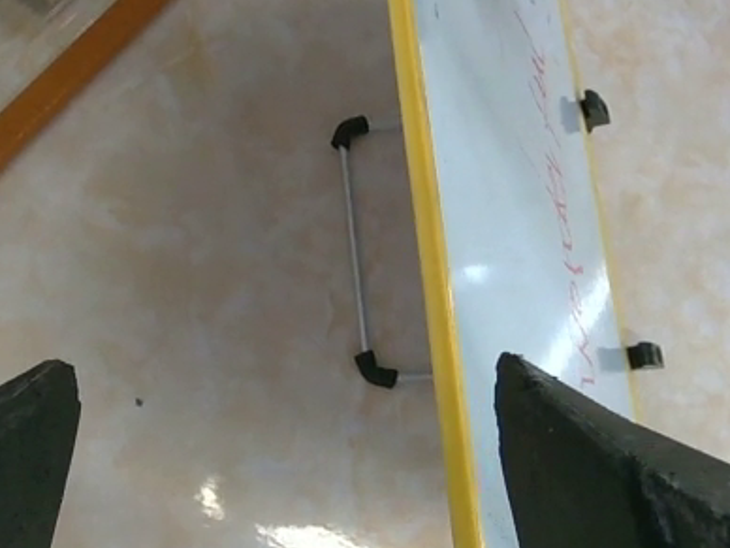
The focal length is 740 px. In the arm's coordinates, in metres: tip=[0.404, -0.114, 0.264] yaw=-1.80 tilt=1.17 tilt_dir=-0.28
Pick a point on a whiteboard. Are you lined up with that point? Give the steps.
Whiteboard: pixel (516, 277)
Spot straight below the gripper: (238, 458)
Error right in the image ≈ 0.084 m
Error up in the image ≈ 0.046 m
Image right, in the arm's axes = (cos(yaw), sin(yaw)) = (cos(-1.80), sin(-1.80)) = (-0.227, -0.974)
Image up, in the arm's axes = (-sin(yaw), cos(yaw)) = (0.974, -0.227)
Move = error right * image right + error up * image up = 0.084 * (-0.227, -0.974) + 0.046 * (0.974, -0.227) = (0.026, -0.092) m
Goal = tip + move = (0.404, -0.114) + (0.026, -0.092) = (0.430, -0.206) m
Distance to move = sqrt(0.026^2 + (-0.092)^2) = 0.096 m
Lined up (within 0.02 m)? 0.096 >= 0.02, so no
